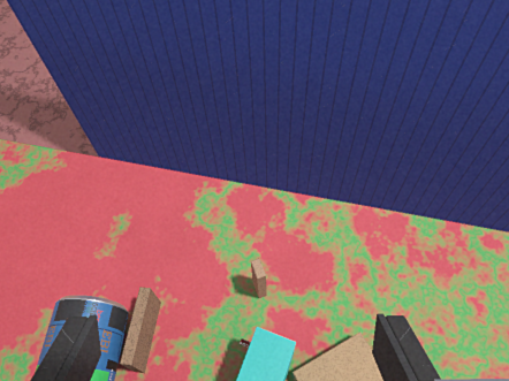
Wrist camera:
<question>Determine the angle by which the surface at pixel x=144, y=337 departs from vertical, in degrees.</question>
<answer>0 degrees</answer>
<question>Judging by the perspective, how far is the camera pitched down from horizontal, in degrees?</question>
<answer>60 degrees</answer>
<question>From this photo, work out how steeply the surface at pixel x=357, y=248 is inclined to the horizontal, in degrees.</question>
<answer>0 degrees</answer>
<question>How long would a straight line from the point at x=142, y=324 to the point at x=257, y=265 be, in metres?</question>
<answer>0.114 m</answer>
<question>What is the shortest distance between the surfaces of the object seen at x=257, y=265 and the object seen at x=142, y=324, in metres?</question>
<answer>0.094 m</answer>
